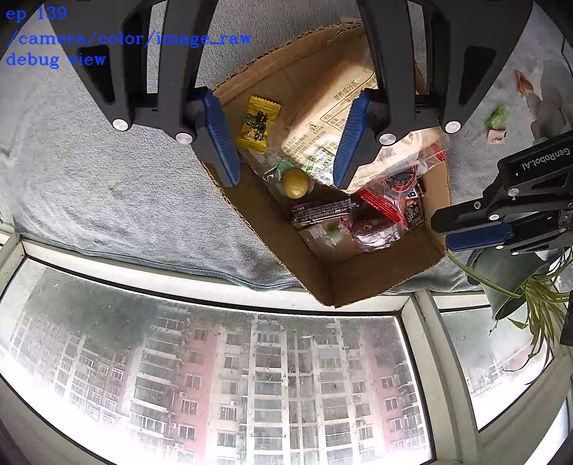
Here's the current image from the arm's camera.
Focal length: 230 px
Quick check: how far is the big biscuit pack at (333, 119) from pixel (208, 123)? About 86 millimeters.
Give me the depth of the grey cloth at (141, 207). The grey cloth at (141, 207) sits about 240 millimeters away.
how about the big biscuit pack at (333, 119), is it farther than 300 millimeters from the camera No
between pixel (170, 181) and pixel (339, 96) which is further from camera Probably pixel (170, 181).
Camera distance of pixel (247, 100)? I'd say 173 millimeters.
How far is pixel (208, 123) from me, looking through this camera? 71 millimeters, roughly.
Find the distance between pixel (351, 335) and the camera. It's roughly 320 millimeters from the lens.
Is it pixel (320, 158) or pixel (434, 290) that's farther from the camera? Pixel (434, 290).
